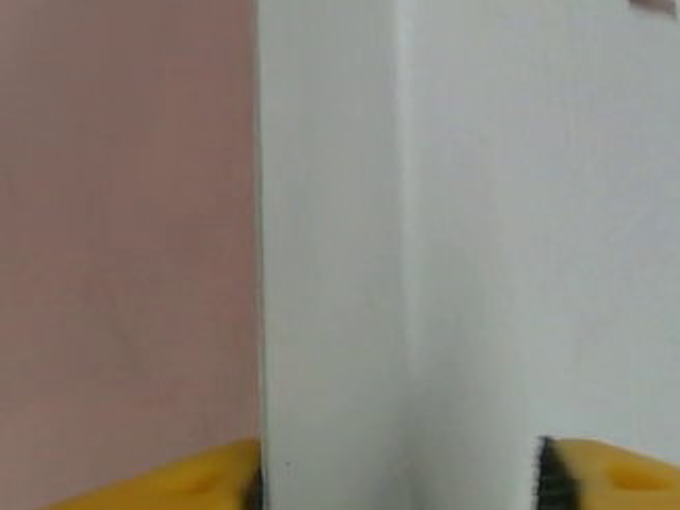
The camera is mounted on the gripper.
Which is farther out, the spot at pixel (529, 121) or the spot at pixel (656, 297)? Answer in a sentence.

The spot at pixel (656, 297) is further.

Which is farther out, the spot at pixel (229, 183) or the spot at pixel (645, 249)? Answer in a sentence.

The spot at pixel (229, 183) is further.

Which is farther out, the spot at pixel (86, 338) or the spot at pixel (676, 405)? Answer in a sentence.

The spot at pixel (86, 338) is further.

Please report the distance between the lens and the spot at pixel (1, 168). Answer in mm. Answer in a sentence.

It's roughly 288 mm from the lens.

need distance the spot at pixel (676, 405) to the spot at pixel (656, 297)
Answer in mm. Tell me briefly.

23 mm or so.

